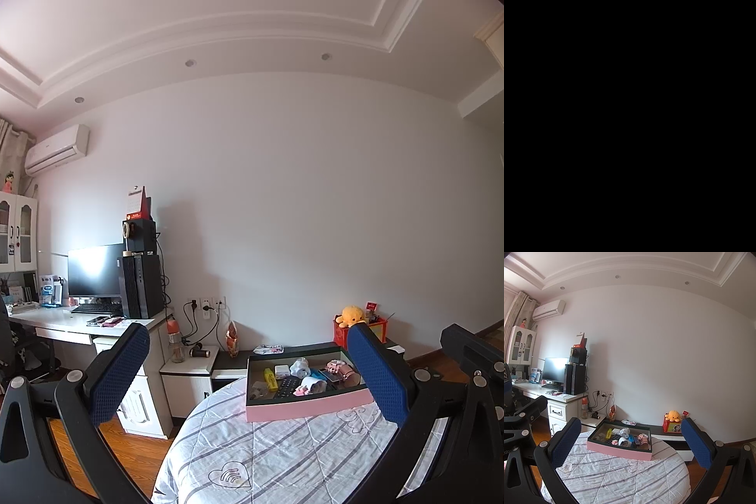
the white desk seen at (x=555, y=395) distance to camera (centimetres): 115
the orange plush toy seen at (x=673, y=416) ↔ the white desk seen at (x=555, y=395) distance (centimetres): 139
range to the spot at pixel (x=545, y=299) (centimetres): 173
